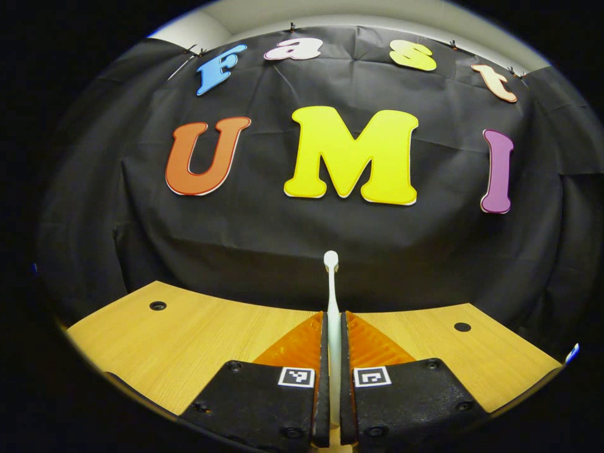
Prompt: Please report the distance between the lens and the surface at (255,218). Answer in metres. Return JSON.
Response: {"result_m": 0.51}

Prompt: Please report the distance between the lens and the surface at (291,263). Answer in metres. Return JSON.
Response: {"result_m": 0.50}

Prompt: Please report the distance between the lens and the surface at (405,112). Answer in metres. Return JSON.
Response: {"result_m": 0.41}

